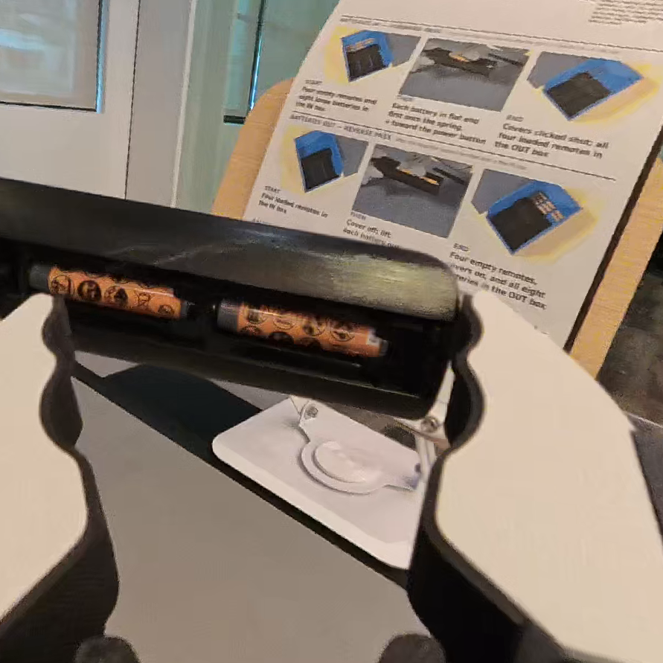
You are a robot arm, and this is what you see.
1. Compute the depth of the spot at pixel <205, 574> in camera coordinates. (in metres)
about 0.431 m
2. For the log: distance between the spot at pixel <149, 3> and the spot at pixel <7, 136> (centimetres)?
about 110.4 cm
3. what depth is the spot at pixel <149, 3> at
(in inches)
about 126.9 in
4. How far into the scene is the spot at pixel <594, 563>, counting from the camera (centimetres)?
about 7.3 cm
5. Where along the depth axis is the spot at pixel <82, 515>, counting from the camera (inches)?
about 2.8 in
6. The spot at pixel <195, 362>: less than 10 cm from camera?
no
